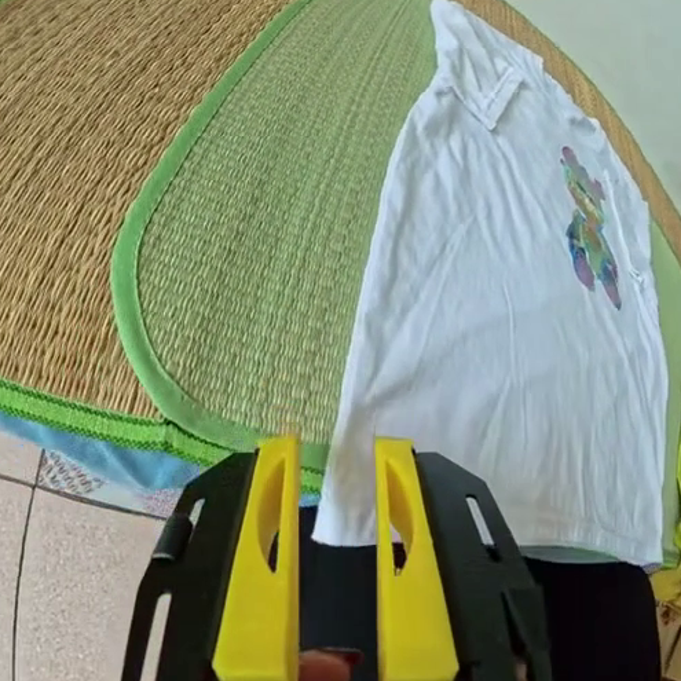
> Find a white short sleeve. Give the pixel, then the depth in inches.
(495, 333), 13 inches
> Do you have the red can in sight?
no
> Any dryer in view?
no
